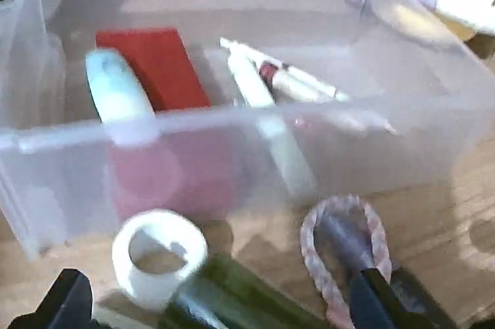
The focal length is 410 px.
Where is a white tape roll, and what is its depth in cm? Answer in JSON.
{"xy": [156, 229], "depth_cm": 17.1}
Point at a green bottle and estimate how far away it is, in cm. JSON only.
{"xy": [226, 318], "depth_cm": 12.9}
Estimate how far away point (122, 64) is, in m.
0.197
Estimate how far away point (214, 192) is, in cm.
17.5
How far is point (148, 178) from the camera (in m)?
0.153
